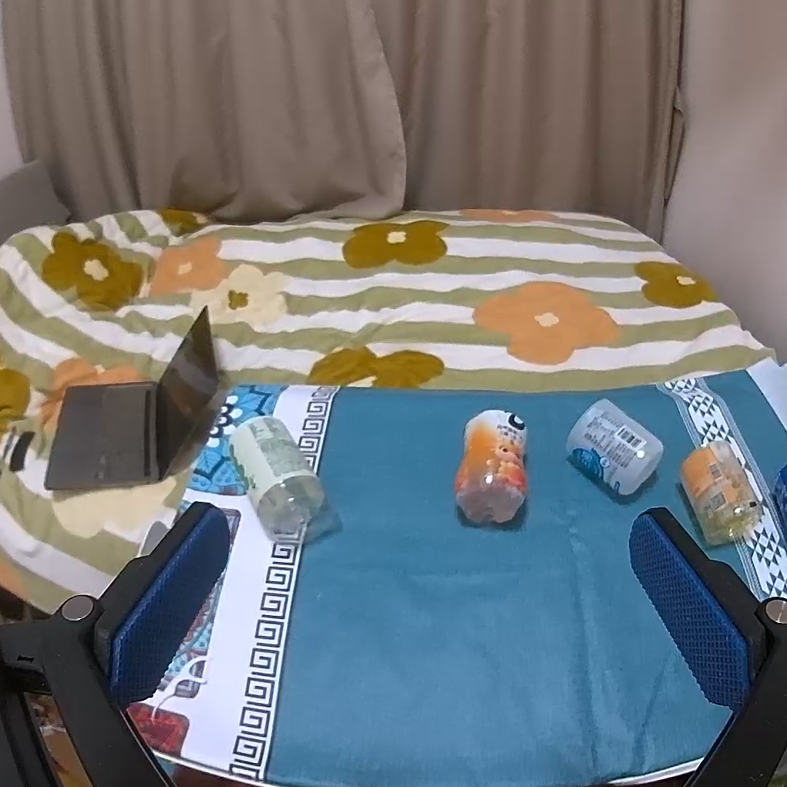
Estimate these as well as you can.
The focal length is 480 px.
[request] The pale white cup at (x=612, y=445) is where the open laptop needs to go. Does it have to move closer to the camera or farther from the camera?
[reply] Closer.
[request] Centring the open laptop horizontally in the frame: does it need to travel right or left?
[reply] Right.
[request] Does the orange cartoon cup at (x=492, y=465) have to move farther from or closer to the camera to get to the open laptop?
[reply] Farther.
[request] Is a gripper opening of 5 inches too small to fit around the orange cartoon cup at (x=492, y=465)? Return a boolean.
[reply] False
